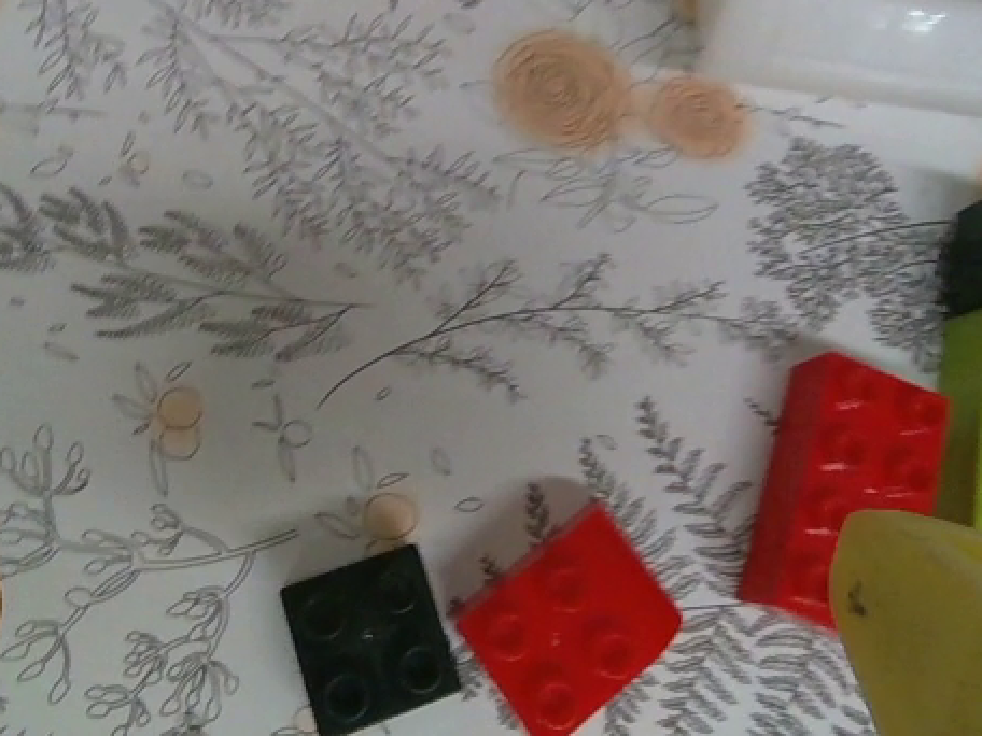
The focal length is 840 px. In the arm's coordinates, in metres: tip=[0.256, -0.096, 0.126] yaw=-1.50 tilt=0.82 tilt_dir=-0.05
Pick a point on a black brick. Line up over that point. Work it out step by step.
Black brick: pixel (371, 642)
Where the gripper would land: (357, 568)
Offset right in the picture ≈ 0.003 m
Offset up in the picture ≈ -0.015 m
Picture right, in the arm's axes = (cos(yaw), sin(yaw)) = (cos(-1.50), sin(-1.50)) = (0.071, -0.997)
Picture up, in the arm's axes = (-sin(yaw), cos(yaw)) = (0.997, 0.071)
Move = offset right × picture right + offset up × picture up = 0.003 × (0.071, -0.997) + (-0.015) × (0.997, 0.071) = (-0.015, -0.004) m
Target = tip + move = (0.256, -0.096) + (-0.015, -0.004) = (0.241, -0.100) m
Length of the move = √((-0.015)² + (-0.004)²) = 0.016 m
Already lined up (within 0.02 m)? 0.016 < 0.02, so yes
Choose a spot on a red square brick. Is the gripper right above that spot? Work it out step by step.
Red square brick: pixel (567, 625)
Where the gripper would land: (357, 568)
Offset right in the picture ≈ 0.046 m
Offset up in the picture ≈ -0.013 m
Picture right, in the arm's axes = (cos(yaw), sin(yaw)) = (cos(-1.50), sin(-1.50)) = (0.071, -0.997)
Picture up, in the arm's axes = (-sin(yaw), cos(yaw)) = (0.997, 0.071)
Move = offset right × picture right + offset up × picture up = 0.046 × (0.071, -0.997) + (-0.013) × (0.997, 0.071) = (-0.010, -0.047) m
Target = tip + move = (0.256, -0.096) + (-0.010, -0.047) = (0.246, -0.143) m
Length of the move = √((-0.010)² + (-0.047)²) = 0.048 m
Lined up (within 0.02 m)? 0.048 ≥ 0.02, so no
